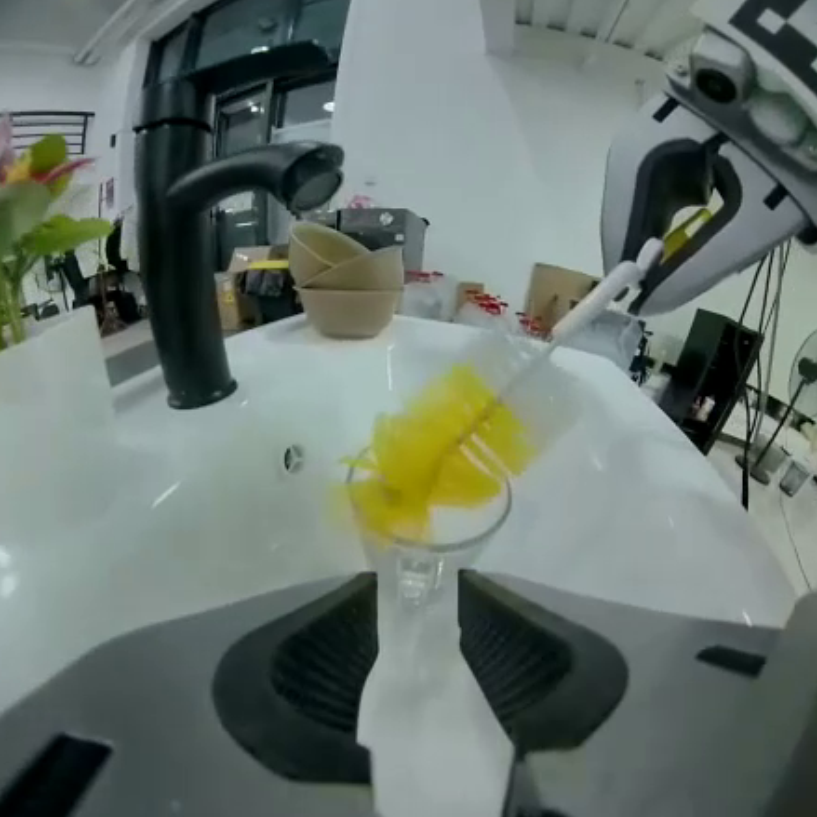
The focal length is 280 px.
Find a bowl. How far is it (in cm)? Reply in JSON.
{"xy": [339, 313], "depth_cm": 24.6}
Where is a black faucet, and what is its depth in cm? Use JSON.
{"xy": [187, 309], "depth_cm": 11.5}
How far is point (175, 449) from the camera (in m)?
0.112
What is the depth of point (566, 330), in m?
0.117
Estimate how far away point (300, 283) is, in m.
0.236
